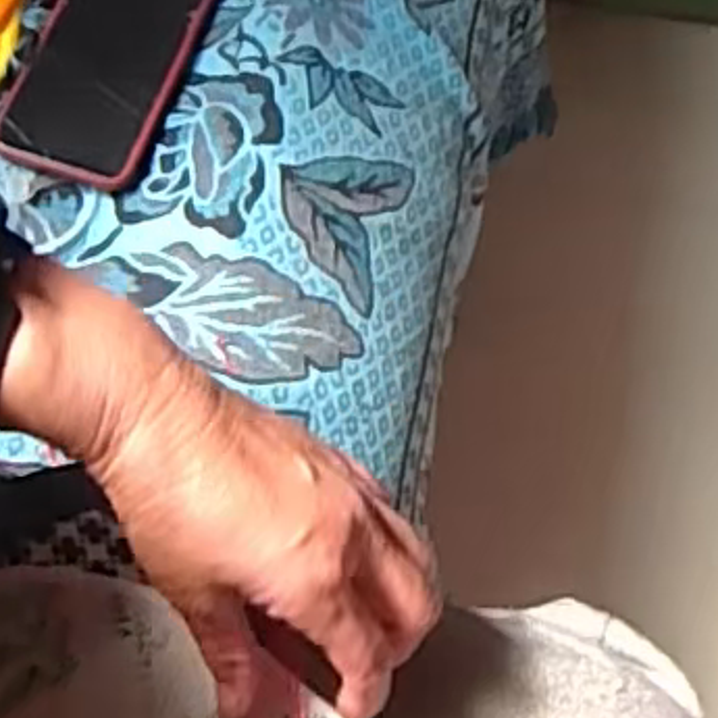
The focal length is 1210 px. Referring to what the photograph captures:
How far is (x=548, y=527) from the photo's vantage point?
1.024m

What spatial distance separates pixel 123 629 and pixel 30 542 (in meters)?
0.052

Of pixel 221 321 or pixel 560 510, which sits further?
pixel 560 510

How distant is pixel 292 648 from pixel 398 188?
0.918ft

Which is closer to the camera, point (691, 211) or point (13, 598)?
point (13, 598)

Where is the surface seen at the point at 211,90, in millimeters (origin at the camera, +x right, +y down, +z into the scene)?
(-78, -142, 632)

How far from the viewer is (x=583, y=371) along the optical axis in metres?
1.048

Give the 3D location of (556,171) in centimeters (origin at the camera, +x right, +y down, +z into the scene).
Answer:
(17.8, -16.9, 108.8)

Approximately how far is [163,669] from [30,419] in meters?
0.112

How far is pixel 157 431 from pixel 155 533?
0.109 feet

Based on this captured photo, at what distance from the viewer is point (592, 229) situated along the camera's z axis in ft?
3.559

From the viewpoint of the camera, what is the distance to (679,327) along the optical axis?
1089mm

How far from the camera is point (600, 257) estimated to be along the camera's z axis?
3.549 feet

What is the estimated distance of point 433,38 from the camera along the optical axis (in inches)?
26.42

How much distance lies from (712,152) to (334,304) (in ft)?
2.151

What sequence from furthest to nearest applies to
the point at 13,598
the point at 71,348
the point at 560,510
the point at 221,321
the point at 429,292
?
the point at 560,510 > the point at 429,292 > the point at 221,321 > the point at 13,598 > the point at 71,348

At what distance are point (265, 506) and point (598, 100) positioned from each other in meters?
0.848

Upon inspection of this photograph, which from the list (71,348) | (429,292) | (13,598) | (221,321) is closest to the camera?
(71,348)

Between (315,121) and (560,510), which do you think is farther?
(560,510)

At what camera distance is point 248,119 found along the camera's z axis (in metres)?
0.613

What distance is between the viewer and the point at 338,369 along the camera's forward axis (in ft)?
1.937

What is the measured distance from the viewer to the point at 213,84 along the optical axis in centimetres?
63.4

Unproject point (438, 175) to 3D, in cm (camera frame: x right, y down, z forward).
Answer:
(4.3, -10.0, 65.8)
